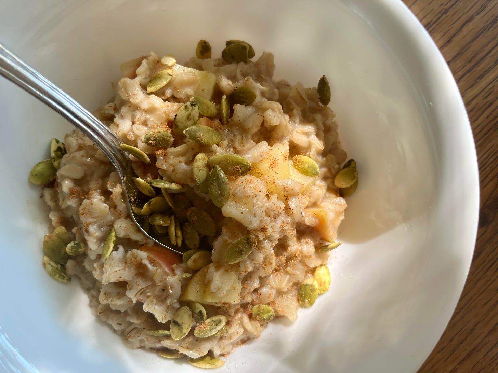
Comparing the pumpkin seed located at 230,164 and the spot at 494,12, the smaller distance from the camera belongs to the pumpkin seed located at 230,164.
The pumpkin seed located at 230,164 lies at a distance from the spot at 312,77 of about 5.3 centimetres.
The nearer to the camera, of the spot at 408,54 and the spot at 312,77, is the spot at 408,54.
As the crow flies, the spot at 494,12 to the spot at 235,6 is 8.7 centimetres.
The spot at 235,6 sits 15.2 centimetres from the camera.
